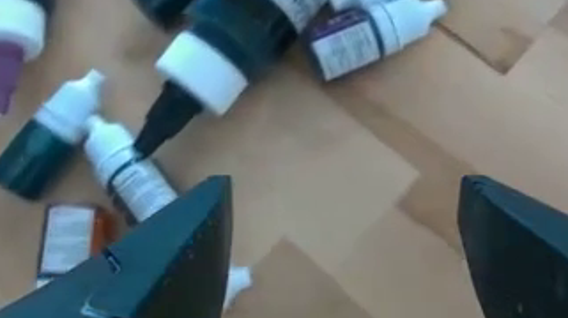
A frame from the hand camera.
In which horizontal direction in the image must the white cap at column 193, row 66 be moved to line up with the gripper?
Right
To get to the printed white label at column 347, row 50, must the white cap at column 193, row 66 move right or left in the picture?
Right
